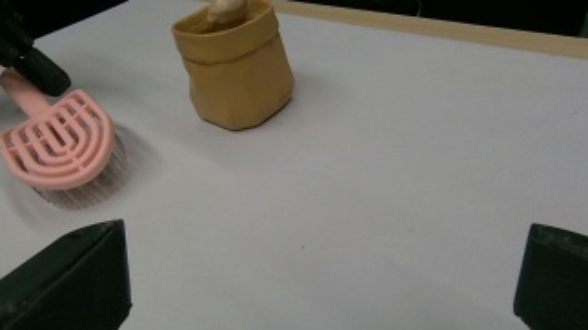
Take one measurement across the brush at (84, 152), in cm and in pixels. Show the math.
Physical span ≈ 8.7 cm
Edge pixels: (10, 129), (126, 166)
Span in pixels = √((126 − 10)² + (166 − 129)²) = 122 px
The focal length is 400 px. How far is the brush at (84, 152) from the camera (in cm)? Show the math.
Depth = focal length × physical span / span in pixels = 400 × 8.7 / 122 = 28.5 cm
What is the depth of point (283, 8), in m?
0.579
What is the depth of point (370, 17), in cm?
50.7
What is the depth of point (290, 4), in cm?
59.0
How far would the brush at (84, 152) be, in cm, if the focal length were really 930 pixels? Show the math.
Depth = focal length × physical span / span in pixels = 930 × 8.7 / 122 = 66.3 cm
